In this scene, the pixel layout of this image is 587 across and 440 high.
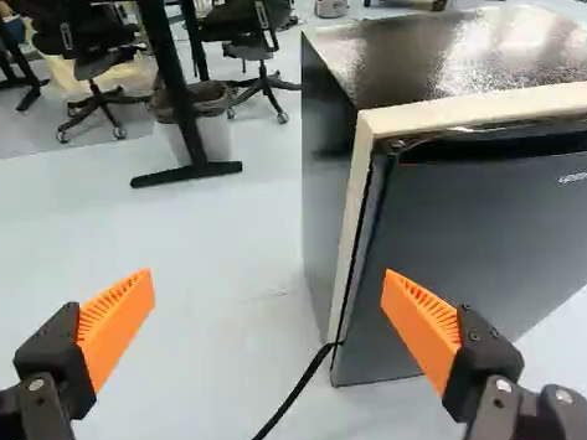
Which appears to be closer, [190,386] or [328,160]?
[328,160]

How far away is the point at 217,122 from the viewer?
1346 millimetres

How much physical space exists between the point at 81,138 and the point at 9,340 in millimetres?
1399

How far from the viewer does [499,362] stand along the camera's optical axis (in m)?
0.12

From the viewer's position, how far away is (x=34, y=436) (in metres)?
0.08

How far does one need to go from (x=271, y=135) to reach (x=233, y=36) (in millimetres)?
554

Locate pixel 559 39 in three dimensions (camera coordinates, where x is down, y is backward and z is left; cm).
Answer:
(-26.4, -44.1, -38.6)

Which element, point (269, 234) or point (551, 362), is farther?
point (269, 234)

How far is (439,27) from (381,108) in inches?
11.19

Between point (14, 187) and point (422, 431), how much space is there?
2181mm

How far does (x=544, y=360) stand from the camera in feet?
2.95

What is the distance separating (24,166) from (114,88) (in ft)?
2.83

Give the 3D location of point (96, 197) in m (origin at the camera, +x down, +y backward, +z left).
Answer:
(-0.114, -1.446, 1.019)

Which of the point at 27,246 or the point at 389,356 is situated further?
the point at 27,246

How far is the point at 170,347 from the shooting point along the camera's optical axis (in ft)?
3.09

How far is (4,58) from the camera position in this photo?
2.52m

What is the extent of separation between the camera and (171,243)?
1225mm

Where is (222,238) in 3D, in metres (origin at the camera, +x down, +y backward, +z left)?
(0.080, -1.235, 0.299)

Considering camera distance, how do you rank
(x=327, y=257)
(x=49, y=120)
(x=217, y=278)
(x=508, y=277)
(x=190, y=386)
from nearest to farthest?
(x=508, y=277) → (x=327, y=257) → (x=190, y=386) → (x=217, y=278) → (x=49, y=120)

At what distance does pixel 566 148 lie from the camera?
1.016 feet

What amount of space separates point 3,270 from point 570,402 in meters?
1.71

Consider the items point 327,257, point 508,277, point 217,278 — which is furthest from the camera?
point 217,278

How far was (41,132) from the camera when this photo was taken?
1960 mm
